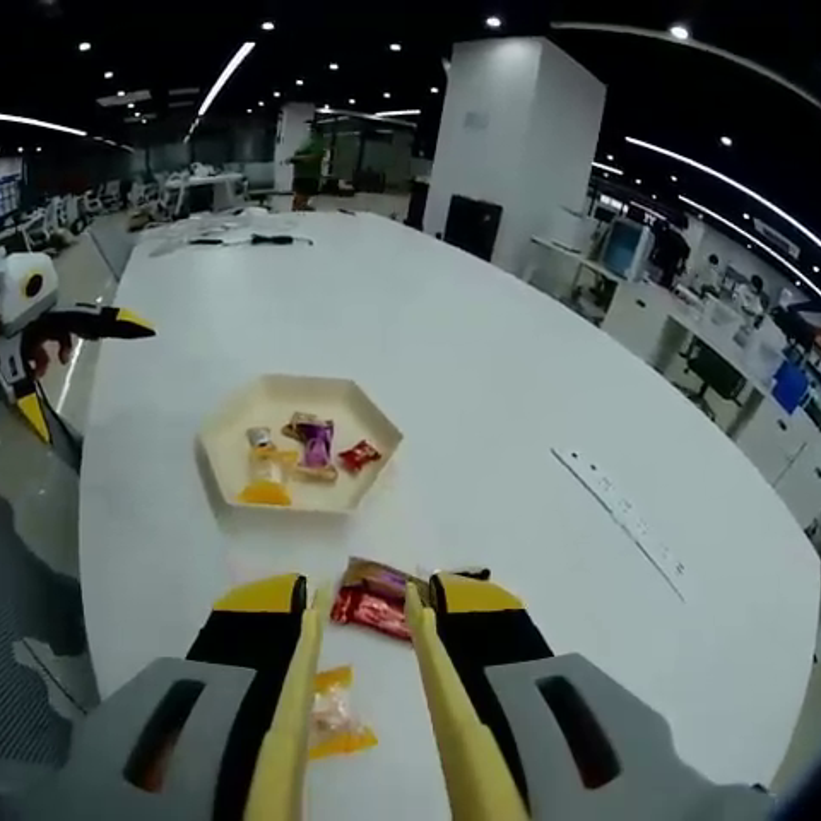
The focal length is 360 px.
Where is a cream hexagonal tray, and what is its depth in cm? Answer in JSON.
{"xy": [226, 493], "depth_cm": 30.9}
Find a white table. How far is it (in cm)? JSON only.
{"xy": [515, 394], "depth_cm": 54.6}
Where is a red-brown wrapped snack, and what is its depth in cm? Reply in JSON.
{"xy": [375, 601], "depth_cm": 26.6}
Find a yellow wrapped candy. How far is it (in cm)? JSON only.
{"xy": [336, 714], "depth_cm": 18.6}
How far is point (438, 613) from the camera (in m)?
0.08
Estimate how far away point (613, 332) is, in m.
1.89
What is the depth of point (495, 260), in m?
2.62
